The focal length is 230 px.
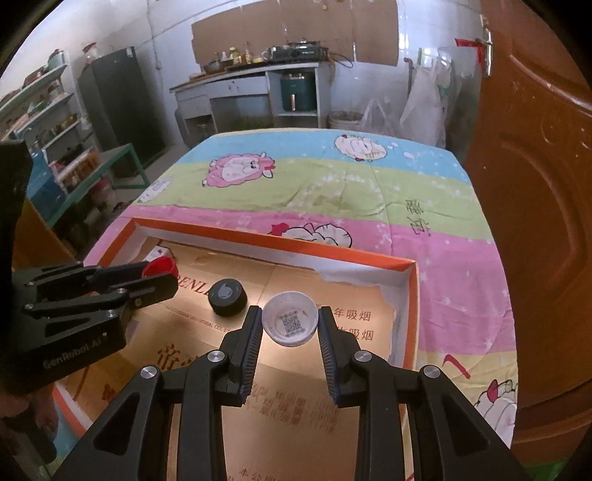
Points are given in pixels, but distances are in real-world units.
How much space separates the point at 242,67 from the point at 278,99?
357 millimetres

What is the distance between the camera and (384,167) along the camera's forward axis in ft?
0.969

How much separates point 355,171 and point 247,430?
0.309 m

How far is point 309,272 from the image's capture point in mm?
187

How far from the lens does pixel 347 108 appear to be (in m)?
1.509

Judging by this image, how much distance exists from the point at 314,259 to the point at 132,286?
0.133 metres

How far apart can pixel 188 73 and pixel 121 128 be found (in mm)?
888

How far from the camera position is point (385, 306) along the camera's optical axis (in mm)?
156

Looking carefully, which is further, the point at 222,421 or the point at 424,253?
the point at 424,253

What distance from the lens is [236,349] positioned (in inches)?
3.08

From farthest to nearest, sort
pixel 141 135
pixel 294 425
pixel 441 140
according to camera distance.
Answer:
pixel 141 135 > pixel 441 140 > pixel 294 425

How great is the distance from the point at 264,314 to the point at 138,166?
1.632 m

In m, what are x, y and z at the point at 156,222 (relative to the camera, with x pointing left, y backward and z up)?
(0.149, -0.218, 0.034)

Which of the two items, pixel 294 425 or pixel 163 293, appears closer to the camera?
pixel 294 425

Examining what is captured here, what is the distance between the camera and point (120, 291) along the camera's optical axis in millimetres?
103

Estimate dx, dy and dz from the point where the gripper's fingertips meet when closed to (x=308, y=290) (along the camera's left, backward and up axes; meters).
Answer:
(-0.012, -0.047, 0.008)

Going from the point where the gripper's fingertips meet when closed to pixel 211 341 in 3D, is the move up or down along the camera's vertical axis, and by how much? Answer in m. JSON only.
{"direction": "down", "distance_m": 0.029}

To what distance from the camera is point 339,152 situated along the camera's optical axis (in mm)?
329

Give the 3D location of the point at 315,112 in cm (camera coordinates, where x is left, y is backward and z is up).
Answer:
(-15.7, -132.3, 94.6)

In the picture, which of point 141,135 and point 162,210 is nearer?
point 162,210

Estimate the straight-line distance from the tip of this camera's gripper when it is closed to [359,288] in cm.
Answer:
6.6

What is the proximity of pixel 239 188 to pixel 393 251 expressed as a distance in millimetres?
205

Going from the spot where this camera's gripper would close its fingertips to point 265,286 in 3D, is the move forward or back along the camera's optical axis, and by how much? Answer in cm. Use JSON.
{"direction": "forward", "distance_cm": 5.4}

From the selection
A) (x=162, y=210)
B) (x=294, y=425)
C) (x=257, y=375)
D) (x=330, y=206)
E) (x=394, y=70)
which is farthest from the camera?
(x=394, y=70)

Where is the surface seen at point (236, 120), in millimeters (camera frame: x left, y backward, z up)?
(470, -1687, 1143)

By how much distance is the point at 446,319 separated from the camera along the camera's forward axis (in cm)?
14.8

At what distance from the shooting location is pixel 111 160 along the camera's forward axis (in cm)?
99.5
